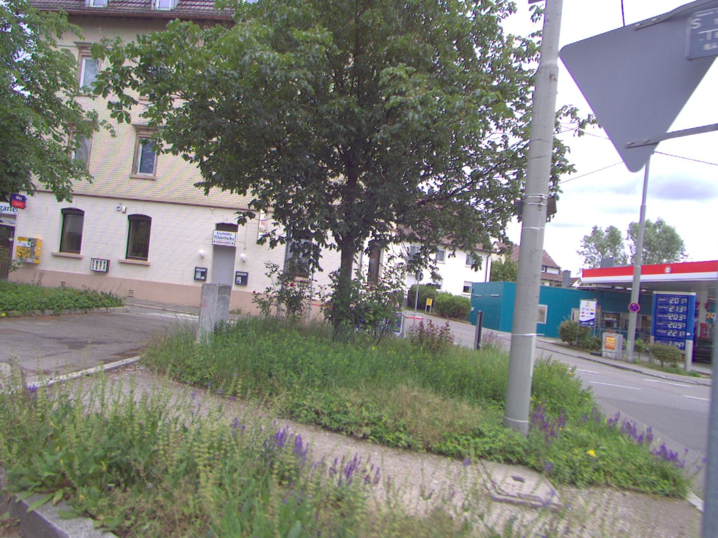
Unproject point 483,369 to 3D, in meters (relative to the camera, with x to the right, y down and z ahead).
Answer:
(1.85, 1.44, 6.59)

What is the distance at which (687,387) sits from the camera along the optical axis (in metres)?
14.4

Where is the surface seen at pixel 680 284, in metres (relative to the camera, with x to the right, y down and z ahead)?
(19.76, 0.91, 27.66)

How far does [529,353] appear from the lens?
4629 millimetres

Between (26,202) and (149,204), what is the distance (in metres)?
5.62

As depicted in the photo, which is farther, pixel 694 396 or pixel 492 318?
pixel 492 318

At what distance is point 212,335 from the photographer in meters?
5.96

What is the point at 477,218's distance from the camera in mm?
8871

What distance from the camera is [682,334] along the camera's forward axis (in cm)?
1971

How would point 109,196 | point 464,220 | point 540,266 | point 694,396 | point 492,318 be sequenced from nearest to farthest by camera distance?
point 540,266, point 464,220, point 694,396, point 109,196, point 492,318

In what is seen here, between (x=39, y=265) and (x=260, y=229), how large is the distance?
1016cm

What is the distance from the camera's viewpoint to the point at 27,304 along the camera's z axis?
29.9 ft

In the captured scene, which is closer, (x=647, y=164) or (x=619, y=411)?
(x=647, y=164)

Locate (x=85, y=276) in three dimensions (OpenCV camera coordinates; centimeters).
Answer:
(-1171, 32, 1866)

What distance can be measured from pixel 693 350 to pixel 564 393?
17.5m

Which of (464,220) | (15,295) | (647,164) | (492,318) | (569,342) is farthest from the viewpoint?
(492,318)

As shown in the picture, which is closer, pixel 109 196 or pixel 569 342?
pixel 109 196

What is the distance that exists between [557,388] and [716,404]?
27.9 feet

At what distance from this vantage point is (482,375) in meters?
6.42

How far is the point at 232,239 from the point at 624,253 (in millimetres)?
40976

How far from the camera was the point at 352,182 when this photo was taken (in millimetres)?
9653

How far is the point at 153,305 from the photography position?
1688 cm

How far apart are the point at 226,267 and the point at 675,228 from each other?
4631 centimetres
